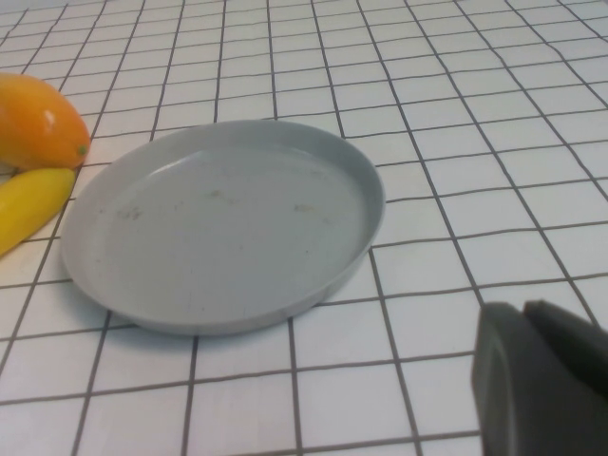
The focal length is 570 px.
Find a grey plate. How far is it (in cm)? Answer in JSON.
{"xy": [360, 218], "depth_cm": 34.8}
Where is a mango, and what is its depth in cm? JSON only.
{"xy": [37, 119], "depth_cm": 38.3}
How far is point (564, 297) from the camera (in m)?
0.298
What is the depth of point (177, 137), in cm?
41.0
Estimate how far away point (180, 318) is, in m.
0.303
